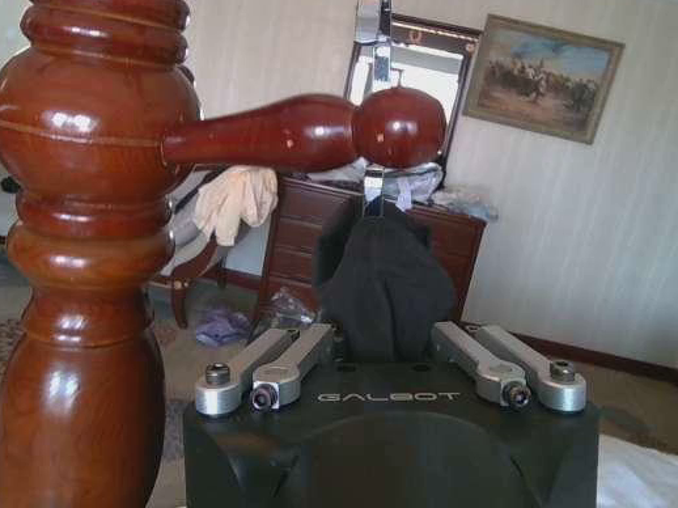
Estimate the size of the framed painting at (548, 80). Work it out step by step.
True size ≈ 82.0 cm
Edges: (474, 63), (607, 94)
Size in pixels = sqrt((607 - 474)^2 + (94 - 63)^2) = 137 px
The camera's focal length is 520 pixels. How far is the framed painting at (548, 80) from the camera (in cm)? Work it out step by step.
Depth = focal length * true size / size in pixels = 520 * 82.0 / 137 = 311.2 cm
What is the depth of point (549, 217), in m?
3.27
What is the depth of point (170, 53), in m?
0.22
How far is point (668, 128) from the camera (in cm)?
311.1
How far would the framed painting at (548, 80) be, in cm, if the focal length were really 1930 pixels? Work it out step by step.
Depth = focal length * true size / size in pixels = 1930 * 82.0 / 137 = 1155.2 cm
